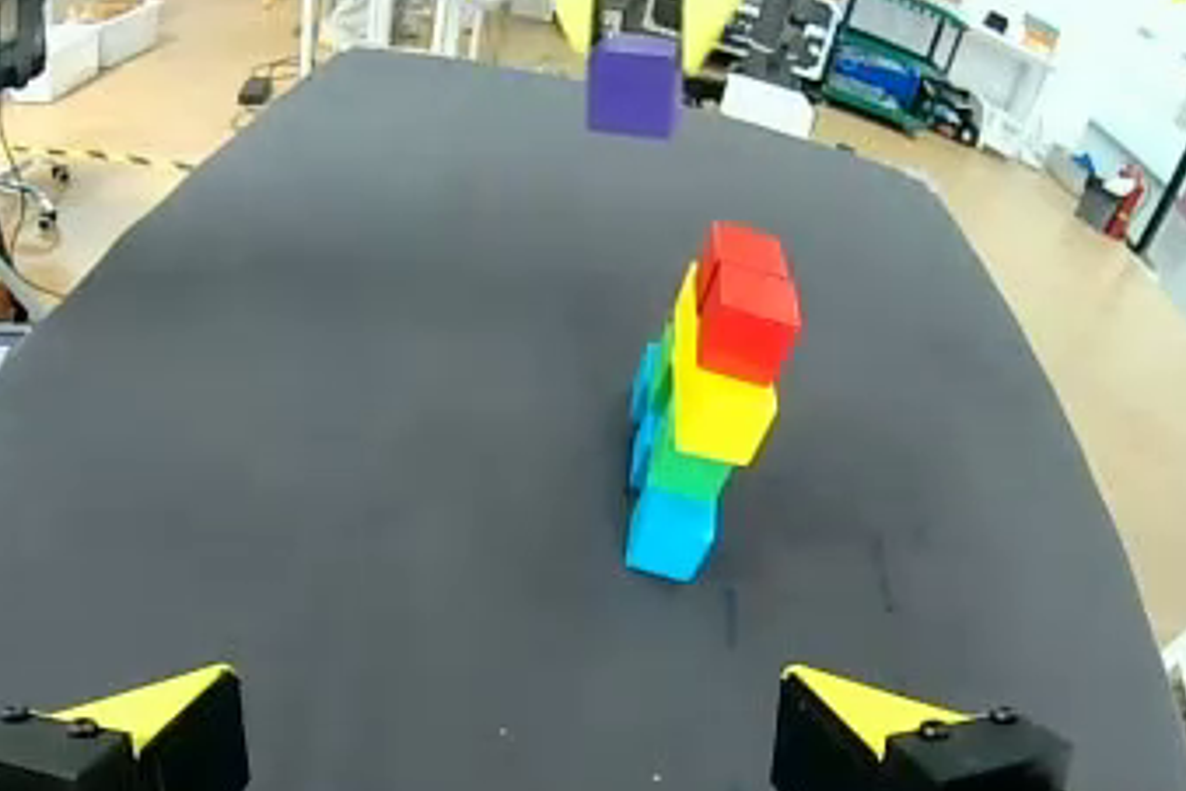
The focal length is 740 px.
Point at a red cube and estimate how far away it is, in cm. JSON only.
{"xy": [750, 313], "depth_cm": 24.8}
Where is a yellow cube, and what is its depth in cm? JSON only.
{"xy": [729, 411], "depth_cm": 26.3}
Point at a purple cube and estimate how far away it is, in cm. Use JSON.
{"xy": [634, 92], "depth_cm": 23.4}
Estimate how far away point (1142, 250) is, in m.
3.248
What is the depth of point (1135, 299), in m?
2.714
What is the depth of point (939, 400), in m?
0.437
